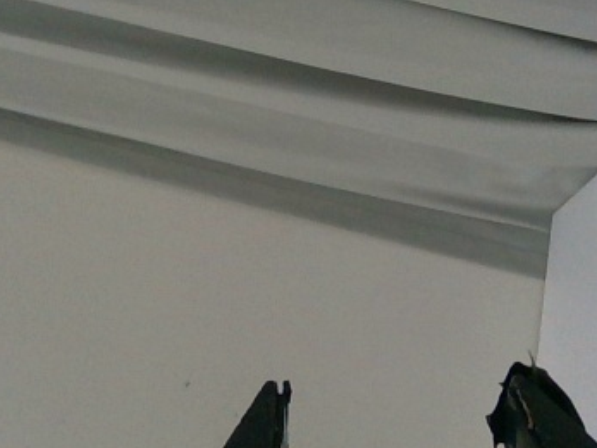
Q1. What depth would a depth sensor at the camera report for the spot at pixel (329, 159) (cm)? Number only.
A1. 86.0

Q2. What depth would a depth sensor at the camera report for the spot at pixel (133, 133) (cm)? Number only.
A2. 89.0

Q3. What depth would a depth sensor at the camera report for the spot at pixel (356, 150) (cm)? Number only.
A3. 82.8

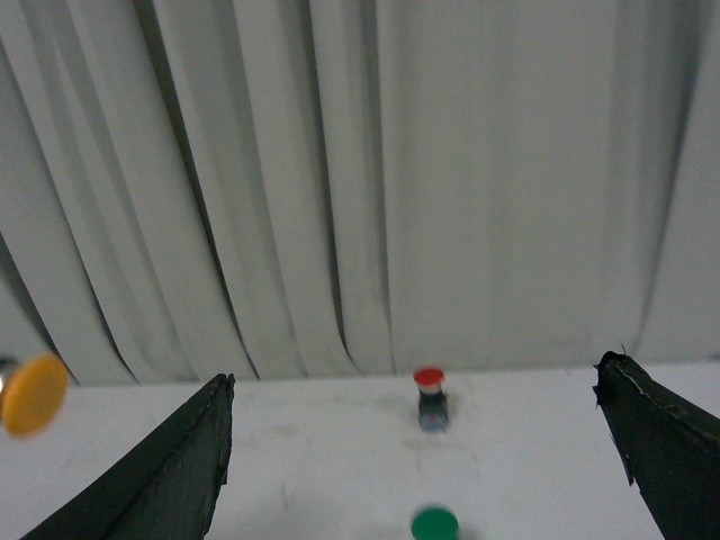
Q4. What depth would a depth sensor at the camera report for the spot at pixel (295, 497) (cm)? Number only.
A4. 49.8

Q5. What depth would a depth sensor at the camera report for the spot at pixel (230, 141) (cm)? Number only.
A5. 57.0

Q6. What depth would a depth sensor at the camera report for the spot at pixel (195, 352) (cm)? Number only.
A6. 70.0

